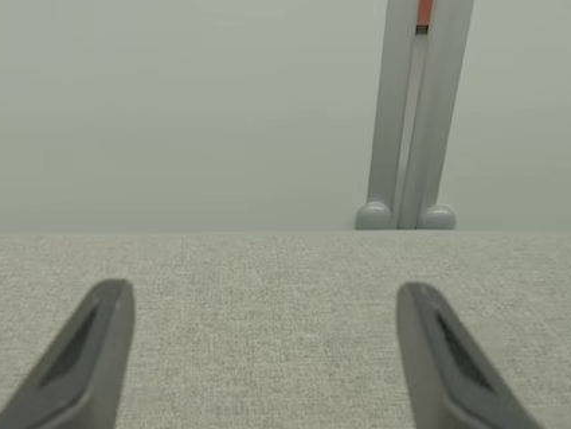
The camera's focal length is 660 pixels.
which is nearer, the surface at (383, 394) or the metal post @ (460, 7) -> The surface at (383, 394) is the nearer one.
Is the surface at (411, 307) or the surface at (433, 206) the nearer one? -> Going with the surface at (411, 307).
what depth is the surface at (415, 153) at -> The surface at (415, 153) sits about 28.5 in away.
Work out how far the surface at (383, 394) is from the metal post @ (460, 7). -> Roughly 19.3 in.
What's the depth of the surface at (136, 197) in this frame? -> 28.3 in.
